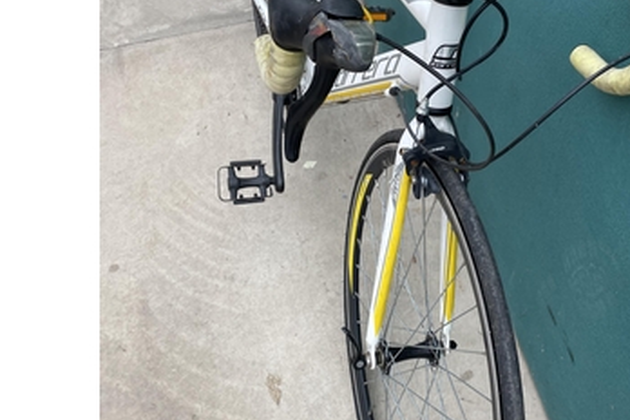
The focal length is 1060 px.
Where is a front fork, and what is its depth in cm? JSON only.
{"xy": [391, 263], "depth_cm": 132.1}
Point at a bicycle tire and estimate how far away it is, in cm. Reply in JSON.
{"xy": [437, 384], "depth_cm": 160.6}
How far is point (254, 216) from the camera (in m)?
1.774
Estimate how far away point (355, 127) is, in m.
1.940
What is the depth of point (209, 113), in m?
1.902
